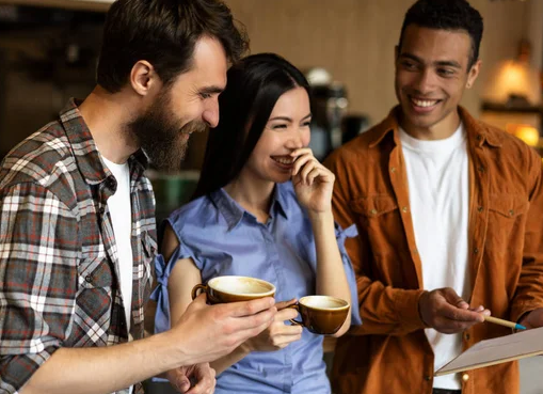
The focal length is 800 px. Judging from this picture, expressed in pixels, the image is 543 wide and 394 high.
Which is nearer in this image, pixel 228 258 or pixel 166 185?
pixel 228 258

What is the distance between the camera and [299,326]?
1705mm

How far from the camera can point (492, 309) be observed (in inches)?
84.7

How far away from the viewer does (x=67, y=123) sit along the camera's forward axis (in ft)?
4.72

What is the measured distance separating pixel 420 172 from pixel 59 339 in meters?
1.23

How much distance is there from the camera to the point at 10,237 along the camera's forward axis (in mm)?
1279

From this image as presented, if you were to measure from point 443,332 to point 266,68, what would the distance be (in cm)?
80

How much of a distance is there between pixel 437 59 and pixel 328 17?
13.9 ft

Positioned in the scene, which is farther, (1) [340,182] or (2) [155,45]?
(1) [340,182]

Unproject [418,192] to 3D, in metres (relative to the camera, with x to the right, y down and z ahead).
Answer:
(0.41, -0.01, 2.21)

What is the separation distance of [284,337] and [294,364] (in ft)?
0.87

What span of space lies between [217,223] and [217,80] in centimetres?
49

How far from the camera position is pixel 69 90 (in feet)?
17.4

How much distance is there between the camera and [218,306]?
1.41 metres

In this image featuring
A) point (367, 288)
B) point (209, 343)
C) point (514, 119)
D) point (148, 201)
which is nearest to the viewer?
point (209, 343)

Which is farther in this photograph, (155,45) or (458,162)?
(458,162)

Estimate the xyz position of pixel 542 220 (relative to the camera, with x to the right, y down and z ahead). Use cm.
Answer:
(77, 7, 227)

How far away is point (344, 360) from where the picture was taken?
2.27 m

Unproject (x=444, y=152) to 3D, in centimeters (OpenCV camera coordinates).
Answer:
(49, -13, 224)

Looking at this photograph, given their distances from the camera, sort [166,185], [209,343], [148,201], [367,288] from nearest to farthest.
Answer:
[209,343] → [148,201] → [367,288] → [166,185]

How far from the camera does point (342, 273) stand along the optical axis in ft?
6.34

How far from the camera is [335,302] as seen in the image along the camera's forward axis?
5.58 ft

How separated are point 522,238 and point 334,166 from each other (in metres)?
0.56
